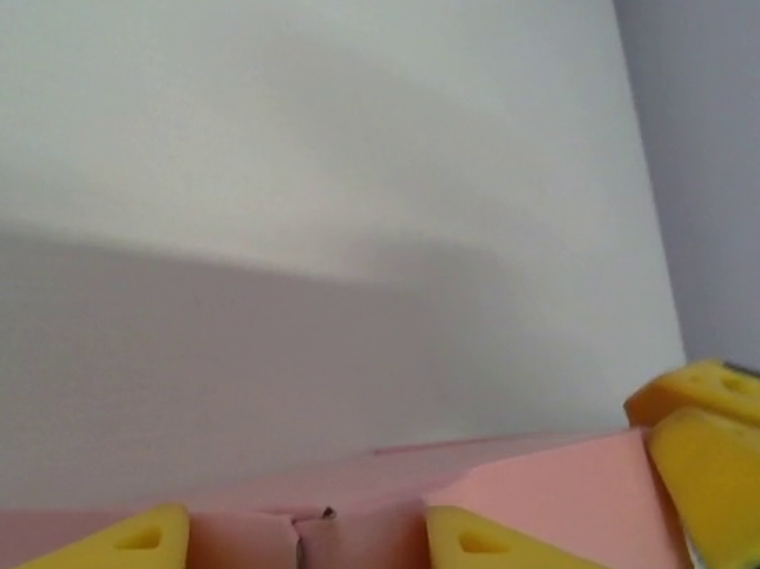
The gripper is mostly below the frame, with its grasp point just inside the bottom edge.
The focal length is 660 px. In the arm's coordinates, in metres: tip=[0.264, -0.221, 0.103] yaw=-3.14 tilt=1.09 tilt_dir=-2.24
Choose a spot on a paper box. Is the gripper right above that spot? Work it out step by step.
Paper box: at (553, 504)
Going straight down, the gripper lands at: (26, 531)
Error right in the picture ≈ 0.053 m
Error up in the picture ≈ 0.006 m
Picture right, in the arm's axes = (cos(yaw), sin(yaw)) = (cos(-3.14), sin(-3.14)) = (-1.000, -0.002)
Picture up, in the arm's axes = (-sin(yaw), cos(yaw)) = (0.002, -1.000)
Move = error right × picture right + error up × picture up = 0.053 × (-1.000, -0.002) + 0.006 × (0.002, -1.000) = (-0.053, -0.006) m
Goal = tip + move = (0.264, -0.221) + (-0.053, -0.006) = (0.211, -0.227) m
Distance to move = √((-0.053)² + (-0.006)²) = 0.053 m
Lined up (within 0.02 m)? 0.053 ≥ 0.02, so no
